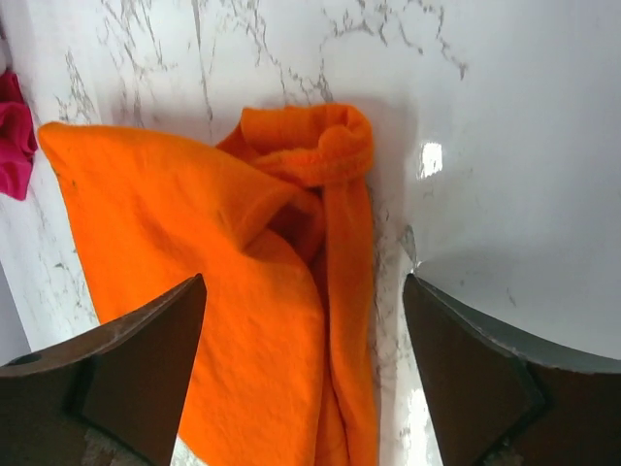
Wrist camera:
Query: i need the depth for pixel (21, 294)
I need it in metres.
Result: 0.582 metres
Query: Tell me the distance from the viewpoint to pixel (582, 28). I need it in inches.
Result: 3.9 inches
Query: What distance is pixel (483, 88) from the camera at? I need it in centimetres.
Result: 11.6 centimetres
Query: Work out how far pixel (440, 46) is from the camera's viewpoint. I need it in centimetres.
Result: 12.0 centimetres
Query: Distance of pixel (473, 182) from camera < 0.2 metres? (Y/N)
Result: Y
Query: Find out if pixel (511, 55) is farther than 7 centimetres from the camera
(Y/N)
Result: Y
